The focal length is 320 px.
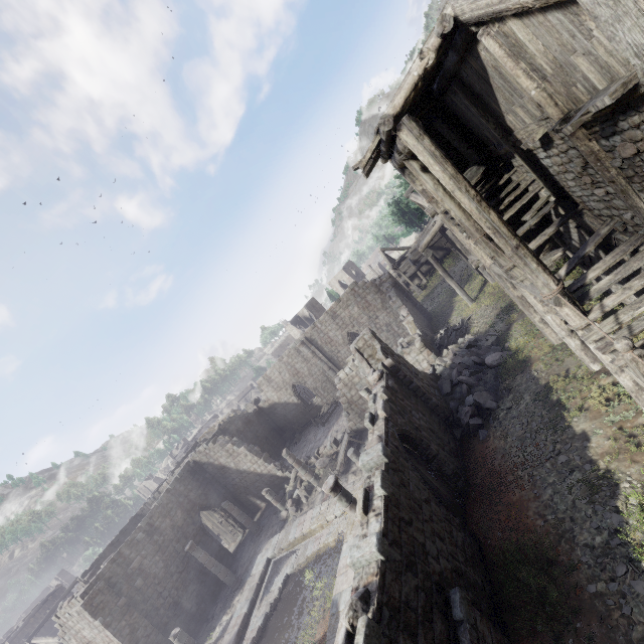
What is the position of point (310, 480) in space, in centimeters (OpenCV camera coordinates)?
(-72, 983, 1997)

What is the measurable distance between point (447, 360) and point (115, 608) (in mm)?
22142

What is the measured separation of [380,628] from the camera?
5.03m

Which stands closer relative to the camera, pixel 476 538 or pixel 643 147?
pixel 643 147

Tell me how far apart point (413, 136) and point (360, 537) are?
8619 millimetres

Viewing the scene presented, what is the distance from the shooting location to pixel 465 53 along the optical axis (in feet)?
23.0

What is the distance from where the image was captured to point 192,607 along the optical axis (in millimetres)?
19766

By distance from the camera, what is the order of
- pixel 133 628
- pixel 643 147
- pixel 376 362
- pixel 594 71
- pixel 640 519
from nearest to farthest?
1. pixel 594 71
2. pixel 643 147
3. pixel 640 519
4. pixel 376 362
5. pixel 133 628

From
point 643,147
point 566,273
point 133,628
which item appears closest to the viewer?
point 643,147

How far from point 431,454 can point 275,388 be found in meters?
24.5

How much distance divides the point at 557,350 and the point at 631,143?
851cm

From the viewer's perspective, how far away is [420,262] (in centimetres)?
3772

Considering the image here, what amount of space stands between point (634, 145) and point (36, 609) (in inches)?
2422

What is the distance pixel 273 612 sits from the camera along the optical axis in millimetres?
15391

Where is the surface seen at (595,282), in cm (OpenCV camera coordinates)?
(964, -140, 1137)

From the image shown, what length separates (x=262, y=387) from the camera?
33812 mm

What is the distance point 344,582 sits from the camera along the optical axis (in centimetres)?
1218

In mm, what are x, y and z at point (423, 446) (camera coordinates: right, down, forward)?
(3344, 4110, 10648)

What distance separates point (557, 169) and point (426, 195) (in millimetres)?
4093

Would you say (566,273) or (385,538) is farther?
(566,273)

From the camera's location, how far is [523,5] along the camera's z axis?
4.78 meters

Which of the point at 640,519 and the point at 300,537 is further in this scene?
the point at 300,537

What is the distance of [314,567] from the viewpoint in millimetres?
15164
